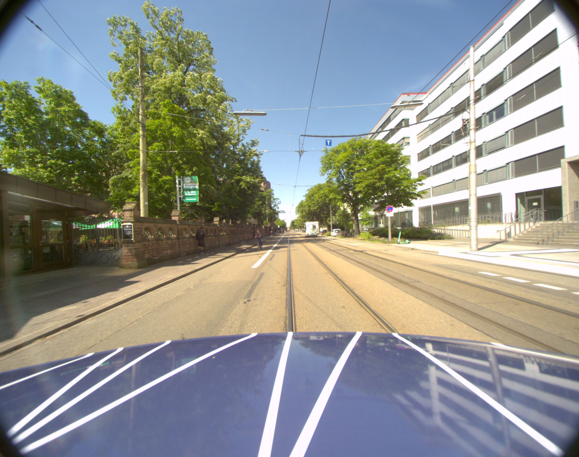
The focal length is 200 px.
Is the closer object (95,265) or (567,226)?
(95,265)

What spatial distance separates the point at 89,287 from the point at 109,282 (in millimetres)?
566

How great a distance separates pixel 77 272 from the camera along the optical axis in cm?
837

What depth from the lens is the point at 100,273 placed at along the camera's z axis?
26.9ft

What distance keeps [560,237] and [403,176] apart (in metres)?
9.87

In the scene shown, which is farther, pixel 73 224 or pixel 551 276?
pixel 73 224

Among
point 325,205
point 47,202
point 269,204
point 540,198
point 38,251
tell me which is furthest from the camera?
point 269,204

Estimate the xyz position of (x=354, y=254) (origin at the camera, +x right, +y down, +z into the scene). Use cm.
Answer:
(386, 143, 1222)

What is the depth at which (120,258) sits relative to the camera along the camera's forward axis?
8.46 metres

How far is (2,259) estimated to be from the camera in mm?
5662

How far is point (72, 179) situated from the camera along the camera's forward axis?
2421cm

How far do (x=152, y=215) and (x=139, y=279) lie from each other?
7565mm

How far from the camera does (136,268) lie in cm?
851

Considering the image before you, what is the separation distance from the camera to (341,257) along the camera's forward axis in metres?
11.5

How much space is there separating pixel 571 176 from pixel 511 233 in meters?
4.71

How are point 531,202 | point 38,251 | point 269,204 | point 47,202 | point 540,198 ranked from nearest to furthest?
1. point 47,202
2. point 38,251
3. point 540,198
4. point 531,202
5. point 269,204

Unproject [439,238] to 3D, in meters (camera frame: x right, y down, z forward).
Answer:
(14.08, 0.77, 19.19)

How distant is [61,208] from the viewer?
8.15m

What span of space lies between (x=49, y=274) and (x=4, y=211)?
3228mm

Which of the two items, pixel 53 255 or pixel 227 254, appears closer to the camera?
pixel 53 255

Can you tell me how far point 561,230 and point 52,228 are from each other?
2610cm

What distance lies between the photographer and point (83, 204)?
786cm

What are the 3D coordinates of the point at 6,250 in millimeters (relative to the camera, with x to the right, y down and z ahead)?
(-8044, 553, 5751)
